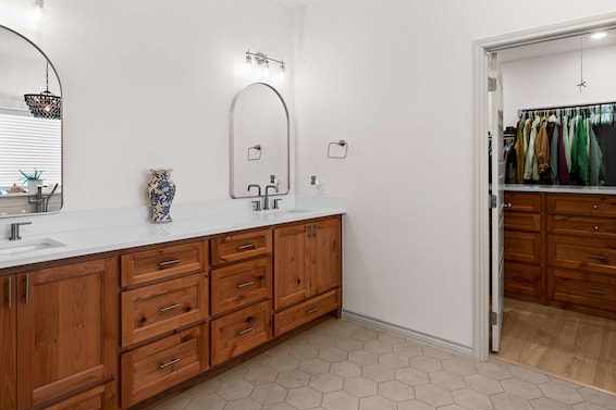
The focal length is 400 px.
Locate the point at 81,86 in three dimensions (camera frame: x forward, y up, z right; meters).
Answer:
(2.16, 0.66, -1.26)

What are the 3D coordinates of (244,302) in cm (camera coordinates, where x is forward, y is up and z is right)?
(244, -60, -39)

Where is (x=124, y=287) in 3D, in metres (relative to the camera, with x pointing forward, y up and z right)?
(1.85, -0.39, -0.86)

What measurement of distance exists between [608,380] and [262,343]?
2060 millimetres

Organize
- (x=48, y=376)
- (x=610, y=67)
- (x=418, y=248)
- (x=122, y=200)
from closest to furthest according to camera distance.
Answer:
(x=48, y=376) → (x=122, y=200) → (x=418, y=248) → (x=610, y=67)

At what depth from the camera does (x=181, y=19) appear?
2.64m

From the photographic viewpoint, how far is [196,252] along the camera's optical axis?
84.7 inches

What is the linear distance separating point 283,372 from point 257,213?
1.16 meters

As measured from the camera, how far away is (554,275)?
355cm

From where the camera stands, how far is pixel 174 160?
8.64 feet

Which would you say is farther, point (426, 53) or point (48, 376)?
point (426, 53)

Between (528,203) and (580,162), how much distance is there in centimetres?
104

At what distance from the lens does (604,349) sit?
9.21 feet

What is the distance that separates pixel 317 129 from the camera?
3430mm

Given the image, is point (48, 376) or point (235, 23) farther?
point (235, 23)

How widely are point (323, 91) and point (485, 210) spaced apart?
63.3 inches

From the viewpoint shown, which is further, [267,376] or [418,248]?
[418,248]

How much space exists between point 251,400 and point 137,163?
1532 millimetres

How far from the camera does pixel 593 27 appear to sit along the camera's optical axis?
2.19 meters

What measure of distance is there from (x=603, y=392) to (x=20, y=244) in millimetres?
3143

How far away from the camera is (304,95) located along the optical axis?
349cm

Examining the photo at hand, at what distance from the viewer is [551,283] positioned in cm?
357

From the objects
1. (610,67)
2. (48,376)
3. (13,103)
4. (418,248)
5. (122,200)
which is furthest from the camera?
(610,67)
